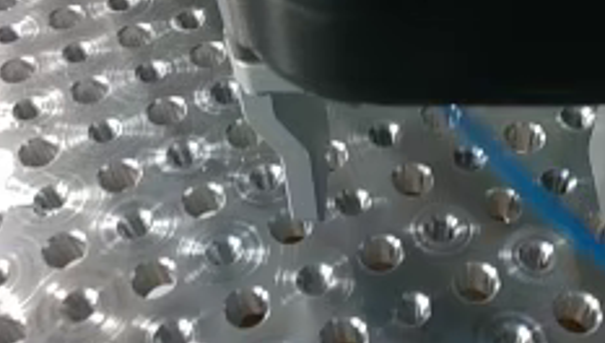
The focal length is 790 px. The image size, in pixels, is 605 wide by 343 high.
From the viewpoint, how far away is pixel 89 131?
7.40 inches

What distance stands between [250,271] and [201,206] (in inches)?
0.84

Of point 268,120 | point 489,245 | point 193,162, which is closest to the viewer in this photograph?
point 268,120

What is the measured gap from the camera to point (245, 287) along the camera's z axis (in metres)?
0.159

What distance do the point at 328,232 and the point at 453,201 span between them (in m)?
0.027

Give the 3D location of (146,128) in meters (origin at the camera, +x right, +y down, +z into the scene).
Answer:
(-0.035, -0.010, 0.187)

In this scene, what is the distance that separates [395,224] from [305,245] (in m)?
0.019

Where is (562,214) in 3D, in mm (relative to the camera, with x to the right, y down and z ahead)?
(54, 9, 160)

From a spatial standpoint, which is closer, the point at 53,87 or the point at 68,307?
the point at 68,307

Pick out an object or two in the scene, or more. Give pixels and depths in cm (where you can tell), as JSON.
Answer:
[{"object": "blue cable", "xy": [572, 229]}, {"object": "bench", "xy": [42, 323], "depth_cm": 15.9}]

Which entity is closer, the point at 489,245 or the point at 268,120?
the point at 268,120

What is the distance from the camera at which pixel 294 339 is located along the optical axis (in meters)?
0.151

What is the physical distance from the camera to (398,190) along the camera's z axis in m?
0.170

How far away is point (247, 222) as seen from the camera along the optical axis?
0.552 ft

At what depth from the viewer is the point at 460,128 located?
17.7cm

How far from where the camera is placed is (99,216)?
17.3 cm

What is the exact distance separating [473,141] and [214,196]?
0.059 m

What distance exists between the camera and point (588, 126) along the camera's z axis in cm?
17.3
